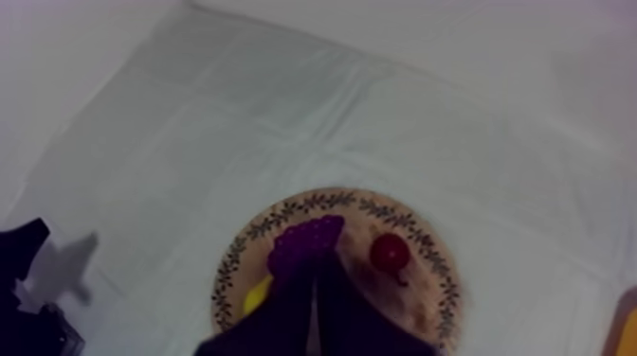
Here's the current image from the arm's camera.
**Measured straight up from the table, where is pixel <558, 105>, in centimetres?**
It's 4 cm up.

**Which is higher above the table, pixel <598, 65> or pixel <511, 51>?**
Pixel <598, 65> is higher.

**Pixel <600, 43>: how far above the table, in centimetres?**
Its height is 17 cm.

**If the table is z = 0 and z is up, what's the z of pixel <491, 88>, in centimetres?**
It's 2 cm up.

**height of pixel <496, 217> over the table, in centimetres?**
Its height is 0 cm.

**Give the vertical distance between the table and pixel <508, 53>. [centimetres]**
It's 9 cm up.

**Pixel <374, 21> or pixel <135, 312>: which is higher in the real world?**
It's pixel <374, 21>.

